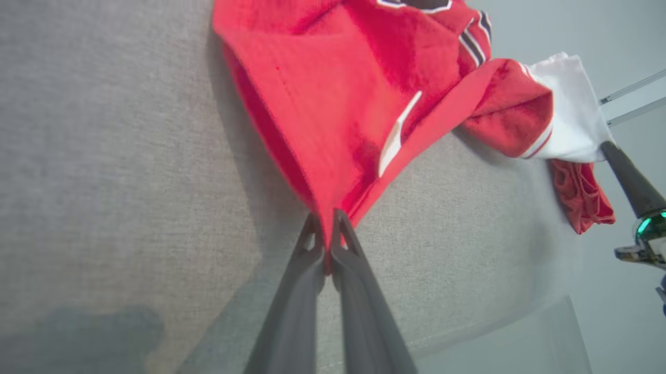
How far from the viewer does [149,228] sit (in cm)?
9.3

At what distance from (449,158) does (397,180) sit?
76 mm

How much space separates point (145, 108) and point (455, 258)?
22.4cm

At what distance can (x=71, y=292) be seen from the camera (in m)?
0.078

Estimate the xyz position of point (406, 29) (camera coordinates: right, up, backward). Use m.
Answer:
(0.050, 0.116, -0.174)

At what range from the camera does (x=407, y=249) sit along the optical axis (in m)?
0.176

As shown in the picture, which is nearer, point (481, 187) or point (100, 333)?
point (100, 333)

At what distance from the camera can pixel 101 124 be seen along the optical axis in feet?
0.291

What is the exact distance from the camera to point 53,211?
3.05 inches

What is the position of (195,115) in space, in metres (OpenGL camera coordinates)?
(-0.059, 0.035, -0.109)

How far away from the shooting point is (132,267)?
88mm

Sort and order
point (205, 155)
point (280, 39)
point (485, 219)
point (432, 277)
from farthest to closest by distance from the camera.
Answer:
point (485, 219)
point (432, 277)
point (280, 39)
point (205, 155)

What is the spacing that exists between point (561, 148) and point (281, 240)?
0.285m

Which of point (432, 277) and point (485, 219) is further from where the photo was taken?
point (485, 219)

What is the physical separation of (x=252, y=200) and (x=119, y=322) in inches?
2.52

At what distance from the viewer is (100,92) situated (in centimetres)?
9.0

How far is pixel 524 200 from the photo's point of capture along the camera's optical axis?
30.8 centimetres
